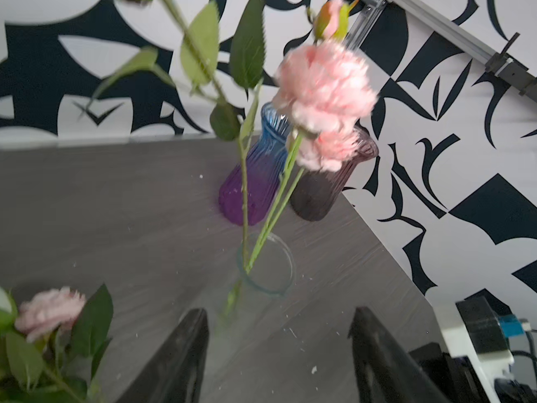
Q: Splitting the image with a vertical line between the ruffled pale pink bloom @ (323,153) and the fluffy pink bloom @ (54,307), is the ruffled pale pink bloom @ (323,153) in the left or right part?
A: right
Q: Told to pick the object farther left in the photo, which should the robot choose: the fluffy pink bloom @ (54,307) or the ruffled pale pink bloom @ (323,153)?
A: the fluffy pink bloom
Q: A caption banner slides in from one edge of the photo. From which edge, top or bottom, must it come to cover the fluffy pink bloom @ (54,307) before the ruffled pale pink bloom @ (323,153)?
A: bottom
